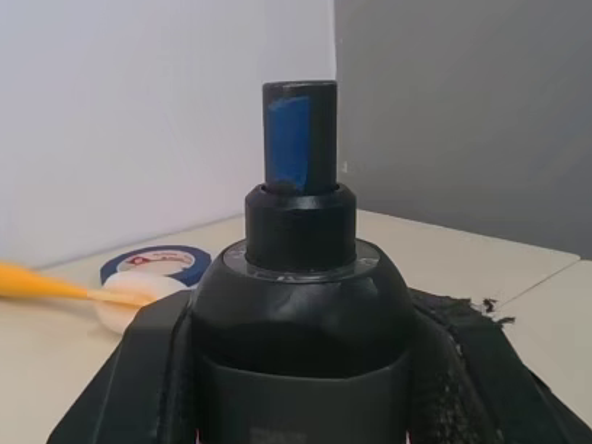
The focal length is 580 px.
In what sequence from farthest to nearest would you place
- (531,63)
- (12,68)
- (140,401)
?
(531,63), (12,68), (140,401)

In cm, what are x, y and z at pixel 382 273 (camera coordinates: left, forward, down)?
(-1.2, 8.3, 0.7)

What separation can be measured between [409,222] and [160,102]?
0.34 metres

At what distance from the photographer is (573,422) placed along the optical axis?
6.5 cm

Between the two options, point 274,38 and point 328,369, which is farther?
point 274,38

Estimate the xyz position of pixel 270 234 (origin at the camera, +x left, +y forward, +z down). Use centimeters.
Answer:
(0.4, 8.1, 0.2)

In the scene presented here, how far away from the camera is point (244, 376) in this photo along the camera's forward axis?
7.7 centimetres

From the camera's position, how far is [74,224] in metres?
0.61

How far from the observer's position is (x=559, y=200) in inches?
26.28

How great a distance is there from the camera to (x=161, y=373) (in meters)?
0.07

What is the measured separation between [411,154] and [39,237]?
48.4cm

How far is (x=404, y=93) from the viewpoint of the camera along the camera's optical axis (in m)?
0.78

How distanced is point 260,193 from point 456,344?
34 millimetres

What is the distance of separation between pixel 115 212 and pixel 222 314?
60.3 centimetres

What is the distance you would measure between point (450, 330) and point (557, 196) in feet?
2.13

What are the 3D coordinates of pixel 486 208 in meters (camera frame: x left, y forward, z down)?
(-0.234, 0.731, -0.016)

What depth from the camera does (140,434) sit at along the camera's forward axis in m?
0.06

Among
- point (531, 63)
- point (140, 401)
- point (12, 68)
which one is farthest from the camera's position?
point (531, 63)

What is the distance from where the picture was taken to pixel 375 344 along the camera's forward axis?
7.7 cm

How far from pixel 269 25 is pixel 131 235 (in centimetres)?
32.9

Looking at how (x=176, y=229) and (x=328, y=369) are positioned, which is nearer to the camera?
(x=328, y=369)

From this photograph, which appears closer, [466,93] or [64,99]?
[64,99]

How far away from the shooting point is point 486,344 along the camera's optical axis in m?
0.07
